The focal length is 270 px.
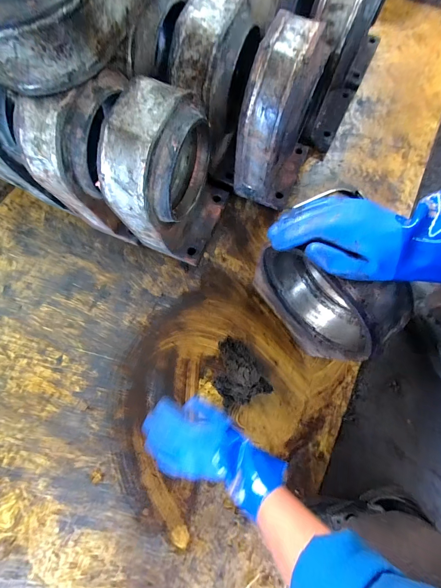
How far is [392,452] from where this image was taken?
574mm

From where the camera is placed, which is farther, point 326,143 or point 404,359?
point 326,143

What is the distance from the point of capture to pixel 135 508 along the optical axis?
1.767 feet

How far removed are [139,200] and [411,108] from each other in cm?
95.4

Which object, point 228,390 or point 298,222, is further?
point 228,390

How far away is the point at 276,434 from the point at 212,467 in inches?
7.08

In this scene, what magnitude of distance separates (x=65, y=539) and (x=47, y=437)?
0.623ft

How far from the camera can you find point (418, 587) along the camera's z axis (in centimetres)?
24.0

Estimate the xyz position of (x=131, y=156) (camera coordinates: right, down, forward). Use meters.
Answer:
(-0.126, -0.195, 0.384)

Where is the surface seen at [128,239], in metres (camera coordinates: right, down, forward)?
(-0.221, -0.131, 0.653)

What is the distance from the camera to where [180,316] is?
63.1cm

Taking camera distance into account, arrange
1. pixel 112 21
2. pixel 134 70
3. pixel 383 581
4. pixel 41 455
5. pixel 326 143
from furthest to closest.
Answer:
pixel 326 143
pixel 41 455
pixel 134 70
pixel 112 21
pixel 383 581

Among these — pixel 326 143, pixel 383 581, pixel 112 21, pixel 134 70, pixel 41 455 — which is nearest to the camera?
pixel 383 581

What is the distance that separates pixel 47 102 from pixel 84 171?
9.7 centimetres

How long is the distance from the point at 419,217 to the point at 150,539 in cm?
70.6

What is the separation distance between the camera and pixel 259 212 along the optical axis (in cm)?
71.3

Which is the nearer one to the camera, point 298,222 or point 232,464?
point 298,222

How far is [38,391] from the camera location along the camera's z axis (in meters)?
0.592

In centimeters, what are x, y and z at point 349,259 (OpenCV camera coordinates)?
(14.4, -3.9, 30.2)

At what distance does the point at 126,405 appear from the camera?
0.584 meters

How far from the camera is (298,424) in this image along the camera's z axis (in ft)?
1.888

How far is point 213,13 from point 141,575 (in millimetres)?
1009

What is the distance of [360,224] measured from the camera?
295mm
